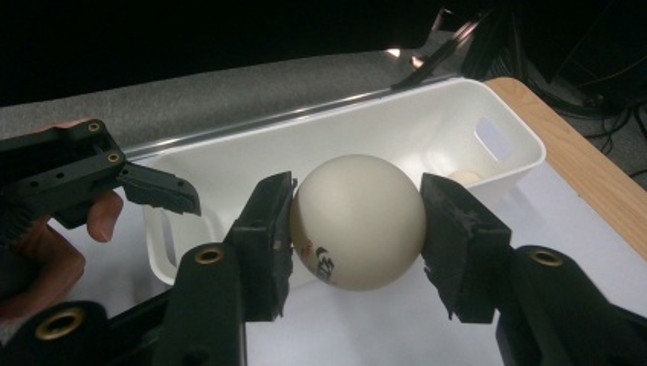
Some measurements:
How far does the bin near [336, 138] lie from the point of view of this shot? Round it. Use a full sentence.
Answer:
Measured from the camera, the bin near [336, 138] is 28 centimeters away.
nearer the camera? the spot at pixel [203, 40] or the spot at pixel [331, 107]
Use a full sentence.
Answer:
Of the spot at pixel [203, 40] and the spot at pixel [331, 107], the one in front from the camera's view is the spot at pixel [203, 40].
Length of the straight line joining the spot at pixel [98, 102] and the bin near [336, 138]? Round it. Use a full sentence.
Answer:
As the crow flies, the spot at pixel [98, 102] to the bin near [336, 138] is 135 centimeters.
For the spot at pixel [478, 246] and the spot at pixel [98, 102], whose distance to the camera is larger? Use a full sentence.
Answer:
Of the pair the spot at pixel [478, 246] and the spot at pixel [98, 102], the one farther out is the spot at pixel [98, 102].
For the spot at pixel [19, 127] and the spot at pixel [147, 298], which is farther from the camera? Use a full sentence.
Answer:
Out of the spot at pixel [19, 127] and the spot at pixel [147, 298], the one further from the camera is the spot at pixel [19, 127].
Tell me how far into the scene the spot at pixel [214, 203] sits, measured from the camera. Round it. Use a full sentence.
Answer:
Relative to the camera, the spot at pixel [214, 203] sits at a depth of 29 centimeters.
How long would a straight line from the spot at pixel [214, 203] to the spot at pixel [331, 107] be? Round it. Use a full sentence.
Answer:
The straight-line distance between the spot at pixel [214, 203] and the spot at pixel [331, 107] is 107 centimeters.
